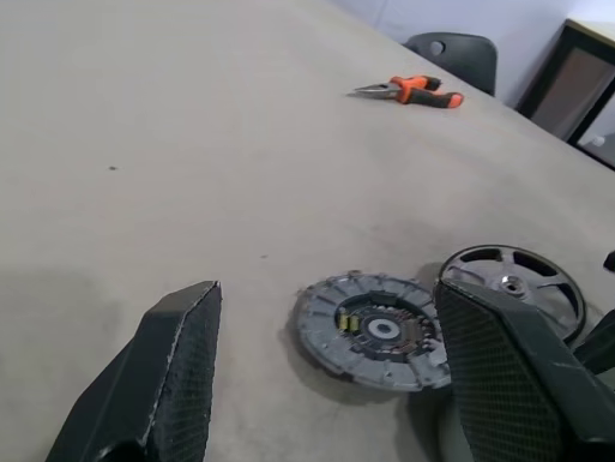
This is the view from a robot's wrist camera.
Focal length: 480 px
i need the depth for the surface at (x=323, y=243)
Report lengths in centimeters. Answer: 28.7
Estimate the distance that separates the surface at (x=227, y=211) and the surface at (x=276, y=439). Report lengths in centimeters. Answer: 14.4
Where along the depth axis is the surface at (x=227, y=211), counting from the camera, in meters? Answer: 0.284
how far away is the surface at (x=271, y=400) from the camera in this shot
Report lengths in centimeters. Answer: 19.6
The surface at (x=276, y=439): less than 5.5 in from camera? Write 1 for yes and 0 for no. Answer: 0
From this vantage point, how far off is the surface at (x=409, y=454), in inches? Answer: 7.8
